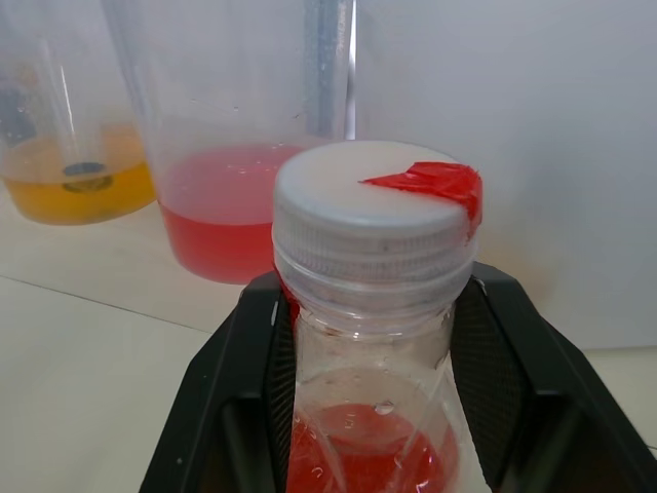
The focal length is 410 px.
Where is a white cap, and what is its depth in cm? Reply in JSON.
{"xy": [363, 251], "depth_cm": 6.0}
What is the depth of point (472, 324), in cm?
7.1
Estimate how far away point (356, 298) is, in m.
0.06
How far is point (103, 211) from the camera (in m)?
0.41
